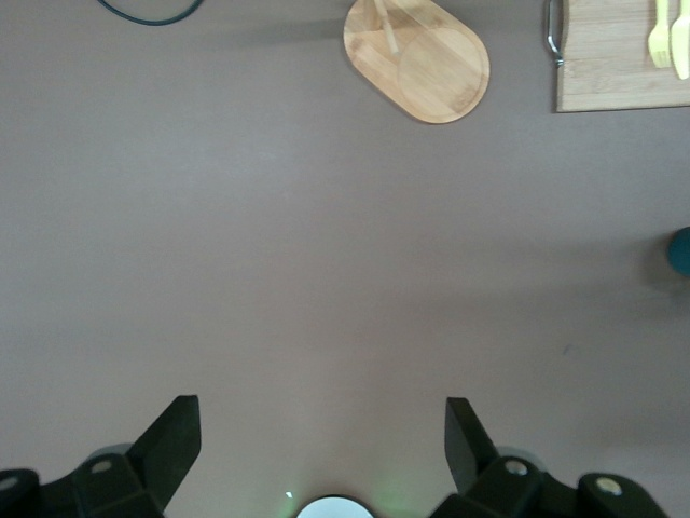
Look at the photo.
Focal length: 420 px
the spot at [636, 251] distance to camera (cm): 62
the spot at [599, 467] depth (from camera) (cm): 68
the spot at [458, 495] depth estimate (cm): 9
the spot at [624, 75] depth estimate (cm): 57
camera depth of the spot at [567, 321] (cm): 64
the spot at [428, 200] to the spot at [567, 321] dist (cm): 29
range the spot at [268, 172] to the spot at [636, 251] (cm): 56
